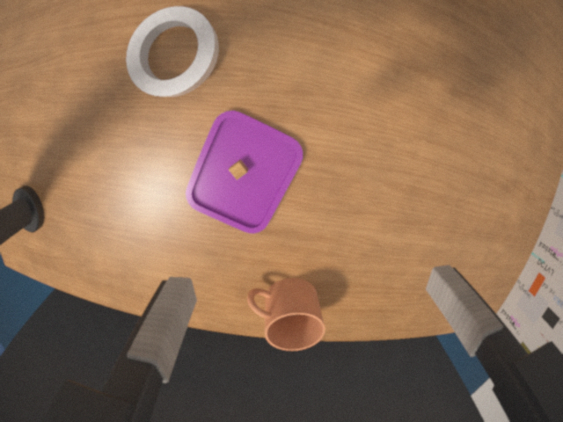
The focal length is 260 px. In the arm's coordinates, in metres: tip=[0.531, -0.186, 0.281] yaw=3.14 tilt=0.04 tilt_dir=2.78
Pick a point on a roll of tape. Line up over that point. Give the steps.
Roll of tape: at (149, 36)
Spot straight below the gripper: (283, 159)
Error right in the picture ≈ -0.160 m
Error up in the picture ≈ 0.173 m
Picture right, in the arm's axes = (cos(yaw), sin(yaw)) = (cos(3.14), sin(3.14)) = (-1.000, 0.002)
Picture up, in the arm's axes = (-sin(yaw), cos(yaw)) = (-0.002, -1.000)
Move = error right × picture right + error up × picture up = -0.160 × (-1.000, 0.002) + 0.173 × (-0.002, -1.000) = (0.160, -0.173) m
New position = tip + move = (0.531, -0.186) + (0.160, -0.173) = (0.691, -0.359) m
Distance to move = √(0.160² + (-0.173)²) = 0.236 m
Lined up before the move (within 0.02 m)? 0.236 ≥ 0.02, so no
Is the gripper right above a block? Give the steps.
Block: at (238, 169)
Spot straight below the gripper: (283, 159)
Error right in the picture ≈ -0.054 m
Error up in the picture ≈ -0.005 m
Picture right, in the arm's axes = (cos(yaw), sin(yaw)) = (cos(3.14), sin(3.14)) = (-1.000, 0.002)
Picture up, in the arm's axes = (-sin(yaw), cos(yaw)) = (-0.002, -1.000)
Move = error right × picture right + error up × picture up = -0.054 × (-1.000, 0.002) + (-0.005) × (-0.002, -1.000) = (0.054, 0.005) m
New position = tip + move = (0.531, -0.186) + (0.054, 0.005) = (0.585, -0.181) m
Distance to move = √(0.054² + 0.005²) = 0.054 m
Lined up (within 0.02 m)? 0.054 ≥ 0.02, so no
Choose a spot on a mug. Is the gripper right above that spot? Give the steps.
Mug: at (288, 303)
Spot straight below the gripper: (283, 159)
Error right in the picture ≈ 0.000 m
Error up in the picture ≈ -0.185 m
Picture right, in the arm's axes = (cos(yaw), sin(yaw)) = (cos(3.14), sin(3.14)) = (-1.000, 0.002)
Picture up, in the arm's axes = (-sin(yaw), cos(yaw)) = (-0.002, -1.000)
Move = error right × picture right + error up × picture up = 0.000 × (-1.000, 0.002) + (-0.185) × (-0.002, -1.000) = (0.000, 0.185) m
New position = tip + move = (0.531, -0.186) + (0.000, 0.185) = (0.531, -0.001) m
Distance to move = √(0.000² + 0.185²) = 0.185 m
Lined up (within 0.02 m)? 0.185 ≥ 0.02, so no
